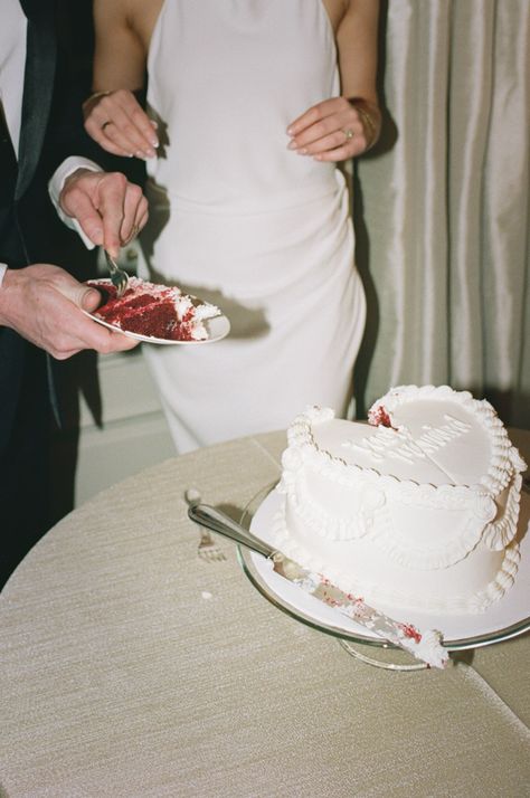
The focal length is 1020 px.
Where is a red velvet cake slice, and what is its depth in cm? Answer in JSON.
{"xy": [154, 311], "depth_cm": 115.2}
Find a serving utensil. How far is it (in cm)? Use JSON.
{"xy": [325, 588], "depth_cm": 94.2}
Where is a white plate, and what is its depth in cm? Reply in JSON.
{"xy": [210, 325], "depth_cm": 116.7}
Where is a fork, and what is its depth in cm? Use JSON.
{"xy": [206, 537], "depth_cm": 106.3}
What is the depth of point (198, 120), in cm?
144.3
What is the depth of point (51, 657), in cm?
93.5
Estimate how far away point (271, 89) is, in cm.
143.4
